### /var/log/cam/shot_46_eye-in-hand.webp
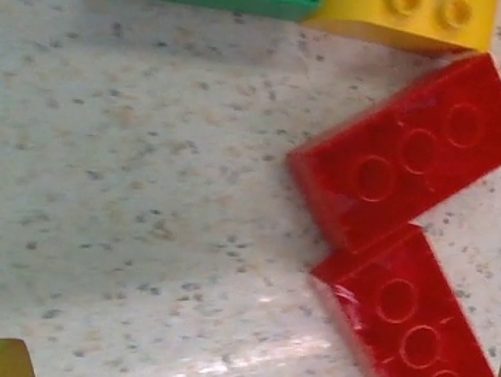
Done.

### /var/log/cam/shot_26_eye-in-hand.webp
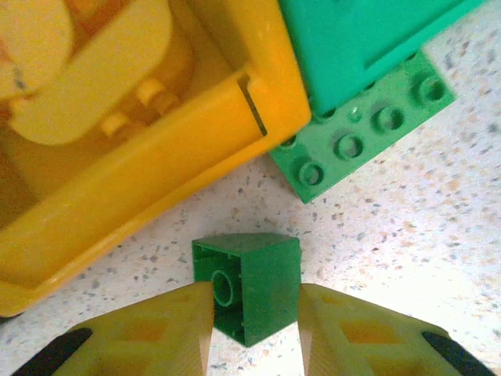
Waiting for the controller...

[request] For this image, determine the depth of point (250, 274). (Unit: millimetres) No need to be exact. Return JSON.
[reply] {"estimate_mm": 98}
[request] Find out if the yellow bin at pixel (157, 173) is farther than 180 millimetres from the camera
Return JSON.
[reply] {"estimate": false}
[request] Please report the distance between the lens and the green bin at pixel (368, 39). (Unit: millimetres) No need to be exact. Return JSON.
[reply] {"estimate_mm": 79}
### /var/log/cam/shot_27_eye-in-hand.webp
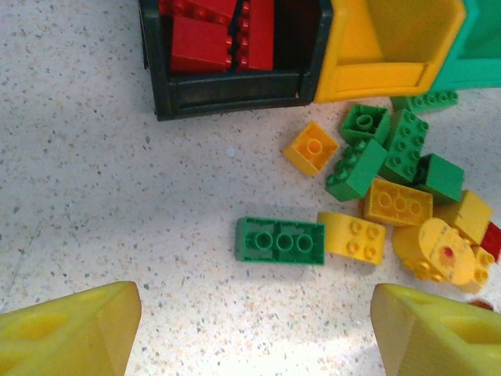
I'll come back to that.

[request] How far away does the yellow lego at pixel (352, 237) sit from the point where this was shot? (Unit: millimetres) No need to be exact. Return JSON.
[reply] {"estimate_mm": 241}
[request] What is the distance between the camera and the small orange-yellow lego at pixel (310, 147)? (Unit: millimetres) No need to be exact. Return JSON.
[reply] {"estimate_mm": 249}
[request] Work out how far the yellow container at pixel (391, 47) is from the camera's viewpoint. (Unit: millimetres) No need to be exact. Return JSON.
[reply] {"estimate_mm": 293}
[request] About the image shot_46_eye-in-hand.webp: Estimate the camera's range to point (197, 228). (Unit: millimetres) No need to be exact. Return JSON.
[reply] {"estimate_mm": 164}
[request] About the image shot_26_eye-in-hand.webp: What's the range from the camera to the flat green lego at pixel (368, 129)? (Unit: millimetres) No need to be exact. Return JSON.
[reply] {"estimate_mm": 104}
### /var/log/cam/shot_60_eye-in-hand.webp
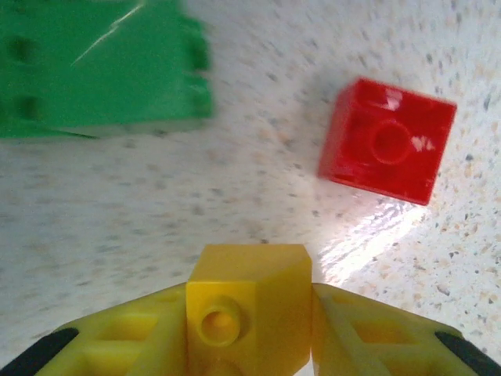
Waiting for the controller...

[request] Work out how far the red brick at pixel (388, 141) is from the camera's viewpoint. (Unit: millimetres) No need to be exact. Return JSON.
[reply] {"estimate_mm": 91}
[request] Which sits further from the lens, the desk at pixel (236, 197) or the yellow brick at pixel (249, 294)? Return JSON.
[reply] {"estimate": "desk"}
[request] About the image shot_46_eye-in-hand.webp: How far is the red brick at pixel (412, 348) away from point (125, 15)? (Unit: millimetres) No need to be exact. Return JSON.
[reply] {"estimate_mm": 125}
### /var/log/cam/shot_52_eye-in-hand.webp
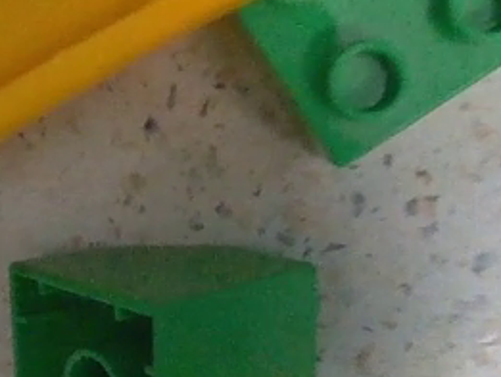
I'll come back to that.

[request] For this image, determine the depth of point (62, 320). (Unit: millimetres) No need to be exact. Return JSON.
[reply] {"estimate_mm": 100}
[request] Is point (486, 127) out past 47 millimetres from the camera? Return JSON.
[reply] {"estimate": true}
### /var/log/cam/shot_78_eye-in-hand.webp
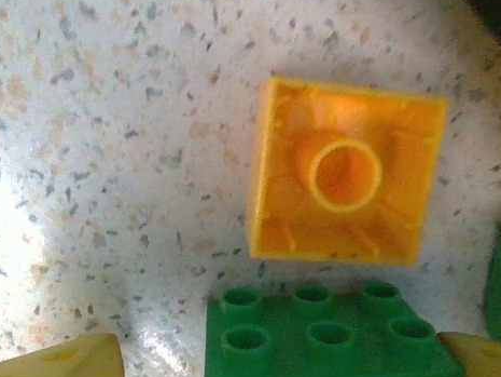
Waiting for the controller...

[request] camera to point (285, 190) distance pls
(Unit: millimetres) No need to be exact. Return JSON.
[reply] {"estimate_mm": 87}
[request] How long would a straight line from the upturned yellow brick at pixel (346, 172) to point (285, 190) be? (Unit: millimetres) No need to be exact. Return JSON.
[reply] {"estimate_mm": 13}
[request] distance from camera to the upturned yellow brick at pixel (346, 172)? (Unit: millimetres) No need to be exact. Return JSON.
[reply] {"estimate_mm": 82}
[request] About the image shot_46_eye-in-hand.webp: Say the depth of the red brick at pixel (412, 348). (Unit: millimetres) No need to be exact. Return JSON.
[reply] {"estimate_mm": 159}
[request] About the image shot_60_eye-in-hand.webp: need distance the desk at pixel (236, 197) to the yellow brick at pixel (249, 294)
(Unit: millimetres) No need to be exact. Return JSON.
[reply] {"estimate_mm": 49}
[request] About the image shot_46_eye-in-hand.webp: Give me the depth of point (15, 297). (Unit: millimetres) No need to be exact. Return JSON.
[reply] {"estimate_mm": 154}
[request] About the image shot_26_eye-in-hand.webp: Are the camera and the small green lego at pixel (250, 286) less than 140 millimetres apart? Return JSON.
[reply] {"estimate": true}
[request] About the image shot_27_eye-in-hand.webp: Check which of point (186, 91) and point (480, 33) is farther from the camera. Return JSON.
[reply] {"estimate": "point (480, 33)"}
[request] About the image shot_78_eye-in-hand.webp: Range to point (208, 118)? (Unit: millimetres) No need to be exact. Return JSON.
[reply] {"estimate_mm": 92}
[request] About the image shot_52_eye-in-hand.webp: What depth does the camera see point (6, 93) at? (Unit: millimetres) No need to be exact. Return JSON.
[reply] {"estimate_mm": 69}
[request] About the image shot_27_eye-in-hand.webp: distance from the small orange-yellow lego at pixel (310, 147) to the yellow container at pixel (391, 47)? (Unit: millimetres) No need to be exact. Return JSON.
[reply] {"estimate_mm": 142}
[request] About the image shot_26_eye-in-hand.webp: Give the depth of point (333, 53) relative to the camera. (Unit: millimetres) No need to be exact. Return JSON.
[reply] {"estimate_mm": 77}
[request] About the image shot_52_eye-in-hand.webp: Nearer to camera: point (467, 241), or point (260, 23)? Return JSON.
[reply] {"estimate": "point (260, 23)"}
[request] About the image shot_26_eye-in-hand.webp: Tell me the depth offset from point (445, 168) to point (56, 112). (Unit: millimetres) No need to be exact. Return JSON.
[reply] {"estimate_mm": -28}
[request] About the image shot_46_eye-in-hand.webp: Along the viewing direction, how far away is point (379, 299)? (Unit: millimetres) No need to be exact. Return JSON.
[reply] {"estimate_mm": 155}
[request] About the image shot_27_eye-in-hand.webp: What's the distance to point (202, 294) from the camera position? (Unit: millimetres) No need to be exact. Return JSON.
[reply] {"estimate_mm": 219}
